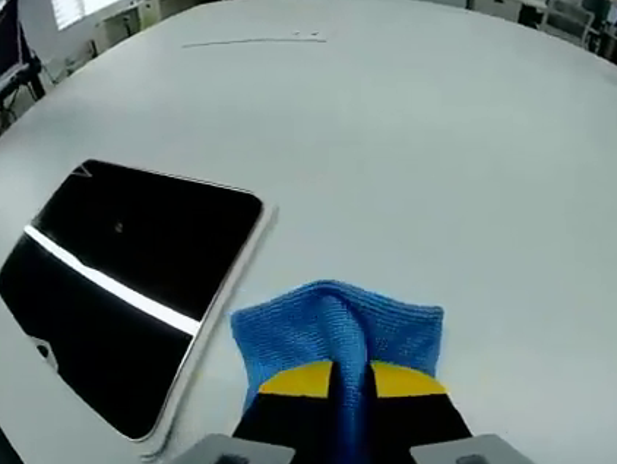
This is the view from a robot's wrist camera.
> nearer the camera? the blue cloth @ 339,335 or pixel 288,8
blue cloth @ 339,335
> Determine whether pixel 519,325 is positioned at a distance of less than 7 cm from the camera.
no
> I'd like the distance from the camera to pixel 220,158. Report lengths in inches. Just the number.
9.0
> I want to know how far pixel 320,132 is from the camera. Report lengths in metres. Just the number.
0.240
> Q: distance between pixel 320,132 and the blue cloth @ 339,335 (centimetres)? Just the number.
17.7
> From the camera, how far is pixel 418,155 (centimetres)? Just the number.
21.5
